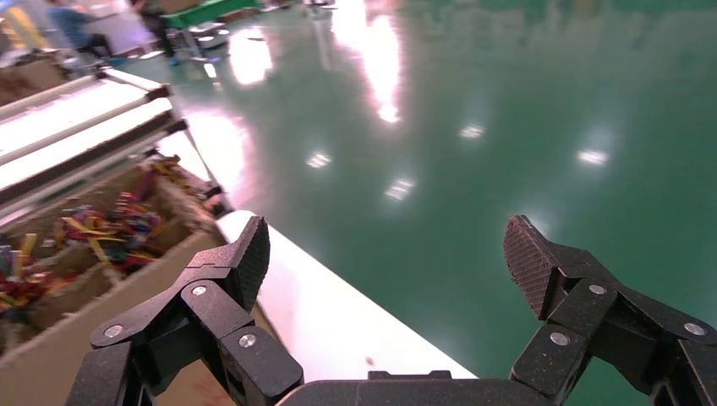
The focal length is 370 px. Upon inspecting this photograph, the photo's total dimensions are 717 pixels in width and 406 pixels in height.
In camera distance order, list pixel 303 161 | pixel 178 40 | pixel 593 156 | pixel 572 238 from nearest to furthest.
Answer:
pixel 572 238, pixel 593 156, pixel 303 161, pixel 178 40

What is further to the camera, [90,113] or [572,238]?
[572,238]

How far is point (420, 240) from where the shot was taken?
1.642 meters

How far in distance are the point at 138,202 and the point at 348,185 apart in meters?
1.674

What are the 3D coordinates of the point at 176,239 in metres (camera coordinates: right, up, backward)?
(-0.227, -0.040, -0.450)

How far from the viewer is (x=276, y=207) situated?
2089 mm

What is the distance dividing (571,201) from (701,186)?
508mm

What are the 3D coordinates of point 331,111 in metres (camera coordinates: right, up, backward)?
(-0.229, 0.744, -2.862)

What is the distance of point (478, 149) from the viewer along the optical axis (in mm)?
2066

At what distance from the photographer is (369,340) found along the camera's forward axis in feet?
1.814

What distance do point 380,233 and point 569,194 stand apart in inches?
33.94

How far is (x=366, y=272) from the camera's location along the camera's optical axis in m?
1.565

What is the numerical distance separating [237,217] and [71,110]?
0.805 m

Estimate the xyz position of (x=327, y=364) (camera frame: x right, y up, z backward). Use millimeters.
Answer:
(-49, -229, -535)

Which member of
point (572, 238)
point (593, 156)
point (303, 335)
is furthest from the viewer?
point (593, 156)

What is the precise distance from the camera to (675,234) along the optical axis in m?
1.350

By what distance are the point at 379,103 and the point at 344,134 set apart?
18.00 inches

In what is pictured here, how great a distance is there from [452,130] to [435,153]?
252 millimetres

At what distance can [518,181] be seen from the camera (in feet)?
5.834

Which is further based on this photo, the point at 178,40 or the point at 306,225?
the point at 178,40

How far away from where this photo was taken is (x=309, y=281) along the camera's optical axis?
2.184 ft

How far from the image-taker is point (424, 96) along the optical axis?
8.937 ft

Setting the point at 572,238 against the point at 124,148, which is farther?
the point at 572,238
